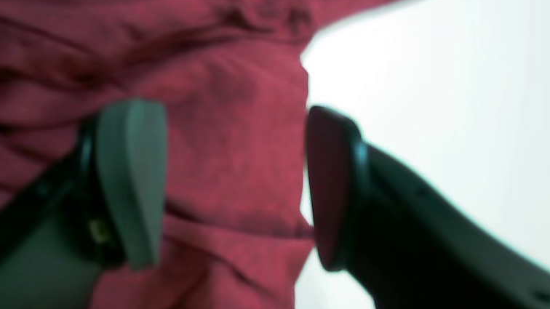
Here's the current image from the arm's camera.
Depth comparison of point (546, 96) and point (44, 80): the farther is point (546, 96).
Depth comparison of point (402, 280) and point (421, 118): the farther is point (421, 118).
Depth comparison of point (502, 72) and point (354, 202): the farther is point (502, 72).
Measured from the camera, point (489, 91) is 9.8 inches away.
